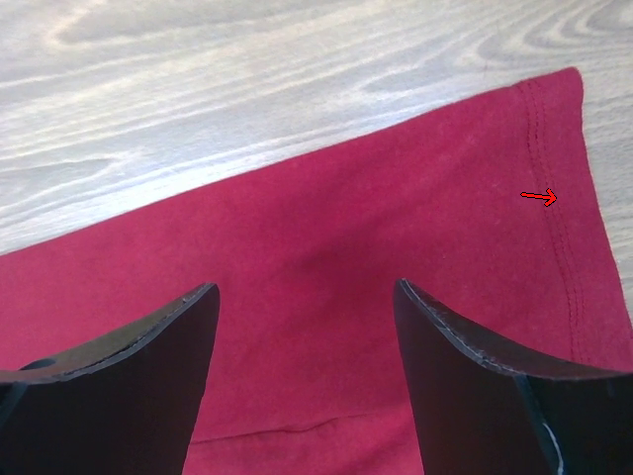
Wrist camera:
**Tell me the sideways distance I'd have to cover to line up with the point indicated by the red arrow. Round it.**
My estimate is 12 cm to the right.

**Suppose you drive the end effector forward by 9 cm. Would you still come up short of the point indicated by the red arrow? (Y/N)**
N

